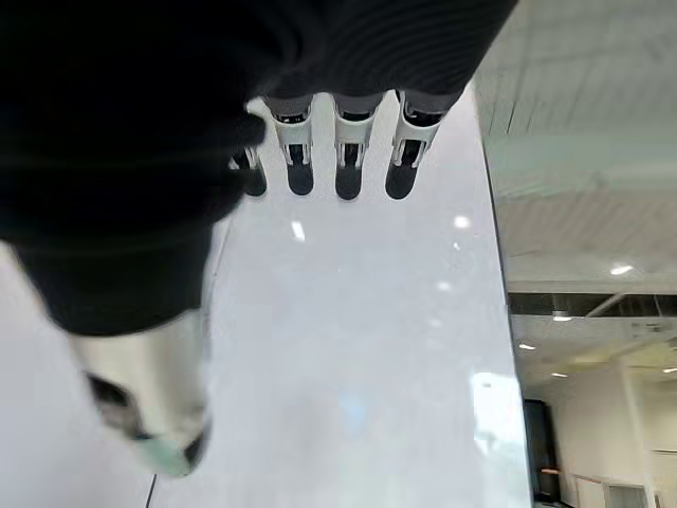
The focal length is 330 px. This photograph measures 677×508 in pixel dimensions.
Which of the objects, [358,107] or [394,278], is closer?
[358,107]

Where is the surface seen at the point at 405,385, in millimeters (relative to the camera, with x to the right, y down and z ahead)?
(120, 166, 475)

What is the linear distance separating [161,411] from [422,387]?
456 mm

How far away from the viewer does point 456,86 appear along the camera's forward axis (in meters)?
0.084

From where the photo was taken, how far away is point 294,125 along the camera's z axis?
0.135m

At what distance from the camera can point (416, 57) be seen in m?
0.074

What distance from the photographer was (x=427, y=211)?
0.571 m

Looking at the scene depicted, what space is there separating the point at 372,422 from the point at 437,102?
450 mm

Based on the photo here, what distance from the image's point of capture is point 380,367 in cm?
49.2

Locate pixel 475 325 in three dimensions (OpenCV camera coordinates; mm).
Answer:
(225, 82, 487)

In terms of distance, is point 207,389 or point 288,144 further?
point 207,389

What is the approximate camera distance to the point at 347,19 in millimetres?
63

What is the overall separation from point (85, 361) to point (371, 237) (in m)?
0.535

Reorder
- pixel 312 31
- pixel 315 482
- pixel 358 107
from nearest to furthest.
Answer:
pixel 312 31 < pixel 358 107 < pixel 315 482

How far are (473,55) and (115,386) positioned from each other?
4.07 inches

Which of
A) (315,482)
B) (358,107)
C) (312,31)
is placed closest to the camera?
(312,31)

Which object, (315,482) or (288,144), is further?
(315,482)

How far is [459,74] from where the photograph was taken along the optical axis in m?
0.080

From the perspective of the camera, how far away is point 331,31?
6.5 cm

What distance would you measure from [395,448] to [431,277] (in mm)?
252

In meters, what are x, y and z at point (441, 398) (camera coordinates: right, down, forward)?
(0.165, 0.177, 0.458)

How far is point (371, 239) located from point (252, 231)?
0.744 ft

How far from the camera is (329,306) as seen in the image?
54.6 centimetres
